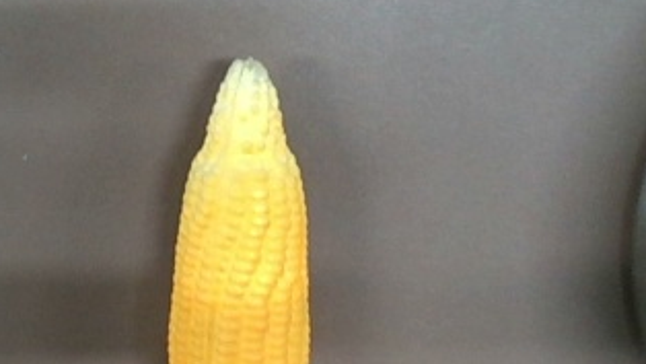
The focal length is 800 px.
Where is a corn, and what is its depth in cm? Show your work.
Pixel: (241, 319)
Edge pixels: (168, 333), (310, 342)
Span in pixels = sqrt((310 - 168)^2 + (342 - 333)^2) = 142 px
Real span ≈ 4.8 cm
Depth = focal length * real span / span in pixels = 800 * 4.8 / 142 = 27.0 cm
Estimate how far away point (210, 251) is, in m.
0.252
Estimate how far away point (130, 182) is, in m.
0.283
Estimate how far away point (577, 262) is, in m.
0.291
